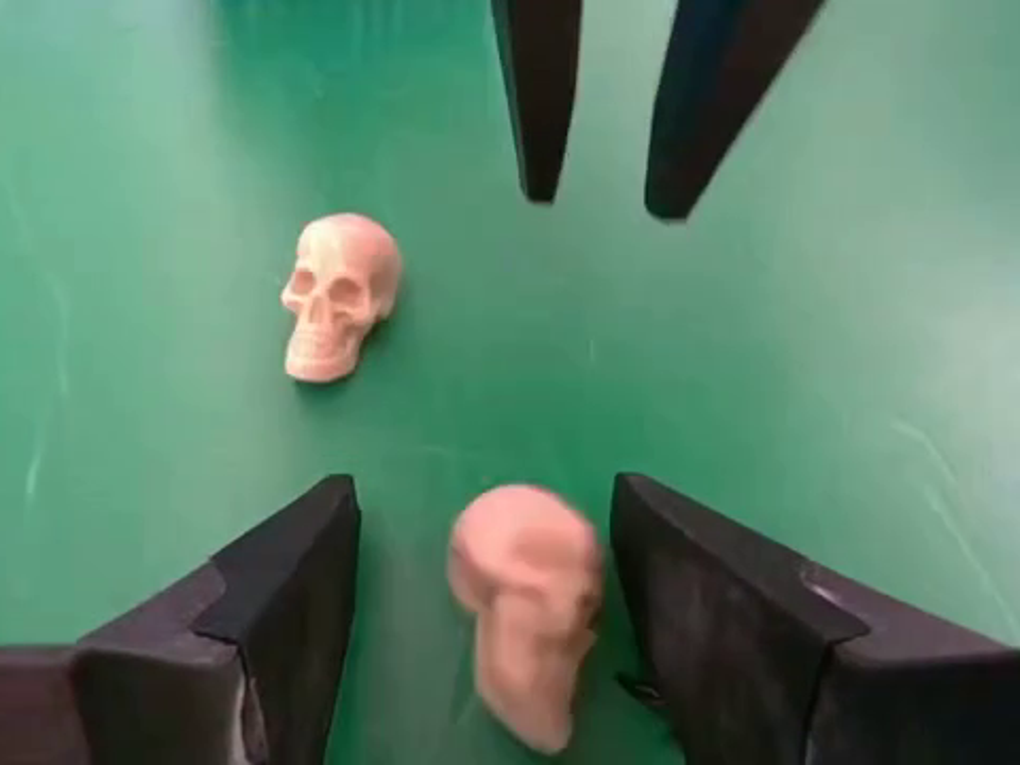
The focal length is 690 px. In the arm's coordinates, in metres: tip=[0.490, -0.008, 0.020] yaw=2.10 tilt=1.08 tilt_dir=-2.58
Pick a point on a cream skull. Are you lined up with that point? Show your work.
Cream skull: at (525, 606)
Going straight down, the gripper lands at: (484, 507)
Error right in the picture: about 0.005 m
Error up in the picture: about -0.017 m
Picture right, in the arm's axes = (cos(yaw), sin(yaw)) = (cos(2.10), sin(2.10)) = (-0.505, 0.863)
Picture up, in the arm's axes = (-sin(yaw), cos(yaw)) = (-0.863, -0.505)
Move = error right * picture right + error up * picture up = 0.005 * (-0.505, 0.863) + (-0.017) * (-0.863, -0.505) = (0.012, 0.013) m
Target = tip + move = (0.490, -0.008) + (0.012, 0.013) = (0.502, 0.005) m
Length of the move = sqrt(0.012^2 + 0.013^2) = 0.018 m
Lined up (within 0.02 m)? 0.018 < 0.02, so yes
